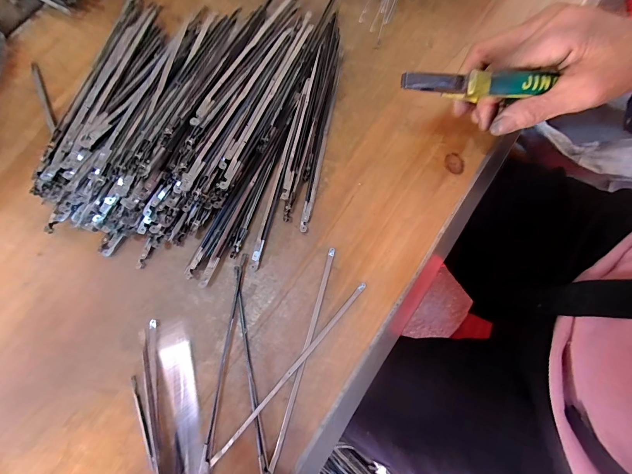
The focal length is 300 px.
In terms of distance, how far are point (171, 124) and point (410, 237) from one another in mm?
221

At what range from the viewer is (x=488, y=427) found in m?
0.321

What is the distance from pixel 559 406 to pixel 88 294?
42.5 centimetres

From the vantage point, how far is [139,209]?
0.778 ft

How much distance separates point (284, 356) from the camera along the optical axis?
0.246 metres

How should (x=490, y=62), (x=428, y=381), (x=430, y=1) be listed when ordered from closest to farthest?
(x=490, y=62)
(x=430, y=1)
(x=428, y=381)

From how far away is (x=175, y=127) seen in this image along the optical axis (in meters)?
0.240

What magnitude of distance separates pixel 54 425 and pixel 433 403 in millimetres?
362

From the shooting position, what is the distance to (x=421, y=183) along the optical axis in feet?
0.911

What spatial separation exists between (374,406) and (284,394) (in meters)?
0.152

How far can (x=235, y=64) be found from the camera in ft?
0.866

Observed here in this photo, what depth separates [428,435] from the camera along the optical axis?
317mm

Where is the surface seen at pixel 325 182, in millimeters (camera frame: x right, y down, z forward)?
(9, -50, 275)

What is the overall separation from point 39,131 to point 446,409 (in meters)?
0.517

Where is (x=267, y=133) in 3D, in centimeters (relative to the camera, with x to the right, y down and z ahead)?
(-4.3, -9.1, 26.3)

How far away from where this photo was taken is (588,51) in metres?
0.197

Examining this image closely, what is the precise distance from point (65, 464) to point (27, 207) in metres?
0.219

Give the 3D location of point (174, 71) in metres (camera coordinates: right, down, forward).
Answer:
(-0.125, -0.145, 0.263)

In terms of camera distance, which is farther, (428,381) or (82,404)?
(428,381)

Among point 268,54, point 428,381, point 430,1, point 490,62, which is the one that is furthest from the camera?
point 428,381

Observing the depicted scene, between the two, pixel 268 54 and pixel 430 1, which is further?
pixel 430 1

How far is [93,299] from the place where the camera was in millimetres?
256
